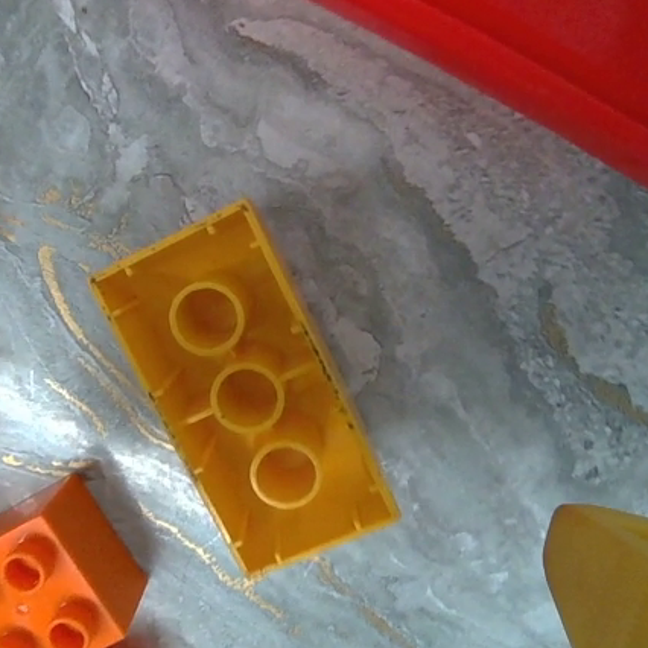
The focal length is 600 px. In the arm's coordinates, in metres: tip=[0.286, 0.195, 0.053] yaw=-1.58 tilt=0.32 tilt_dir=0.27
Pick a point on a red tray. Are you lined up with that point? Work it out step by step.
Red tray: at (606, 43)
Spot straight below the gripper: (262, 492)
Offset right in the picture ≈ 0.048 m
Offset up in the picture ≈ 0.071 m
Picture right, in the arm's axes = (cos(yaw), sin(yaw)) = (cos(-1.58), sin(-1.58)) = (-0.009, -1.000)
Picture up, in the arm's axes = (-sin(yaw), cos(yaw)) = (1.000, -0.009)
Move = offset right × picture right + offset up × picture up = 0.048 × (-0.009, -1.000) + 0.071 × (1.000, -0.009) = (0.071, -0.049) m
Goal = tip + move = (0.286, 0.195) + (0.071, -0.049) = (0.357, 0.146) m
Distance to move = √(0.071² + (-0.049)²) = 0.086 m
Lined up (within 0.02 m)? 0.086 ≥ 0.02, so no
